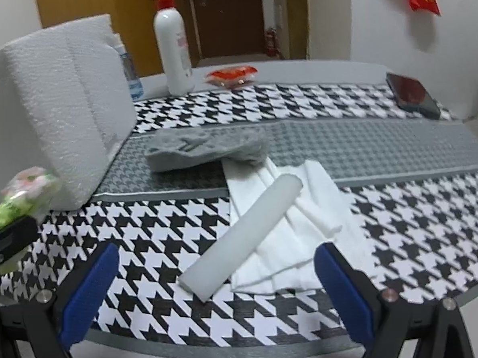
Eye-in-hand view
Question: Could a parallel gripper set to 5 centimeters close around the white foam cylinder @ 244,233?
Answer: yep

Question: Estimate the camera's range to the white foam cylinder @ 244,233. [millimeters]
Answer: Estimated at 154 millimeters.

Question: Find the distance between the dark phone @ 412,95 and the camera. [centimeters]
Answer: Maybe 28.7 centimeters.

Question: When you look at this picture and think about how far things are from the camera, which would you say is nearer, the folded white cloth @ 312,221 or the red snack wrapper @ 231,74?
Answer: the folded white cloth

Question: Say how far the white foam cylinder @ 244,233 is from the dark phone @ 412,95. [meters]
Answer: I get 0.366 meters.

